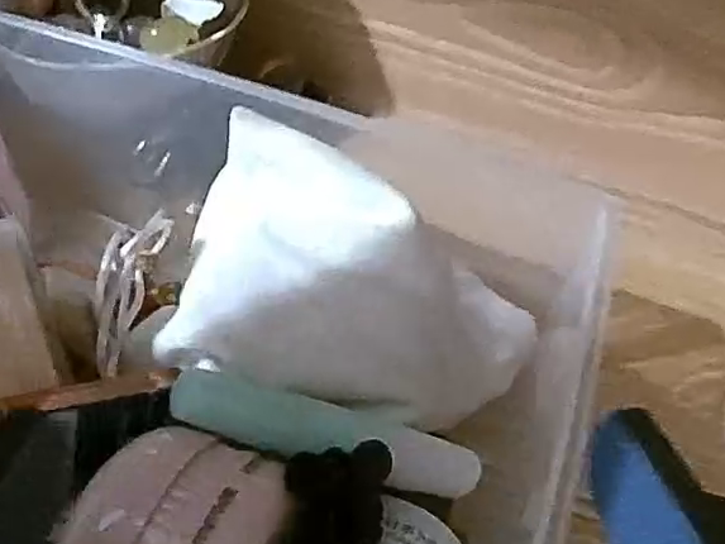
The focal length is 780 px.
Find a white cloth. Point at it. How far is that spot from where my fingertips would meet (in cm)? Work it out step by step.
Where the fingertips would meet: pixel (330, 434), depth ≈ 12.9 cm
White cloth: pixel (319, 287), depth ≈ 18.3 cm
Ahead = object depth - fingertip depth = 18.3 - 12.9 = 5.4 cm
Right of the fingertips ≈ -0.2 cm
Down from the fingertips ≈ -2.0 cm
Distance = √(ahead² + right² + down²) = √(5.4² + (-0.2)² + (-2.0)²) = 5.8 cm
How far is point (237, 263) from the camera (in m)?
0.19
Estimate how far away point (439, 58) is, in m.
0.32
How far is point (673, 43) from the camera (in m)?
0.28
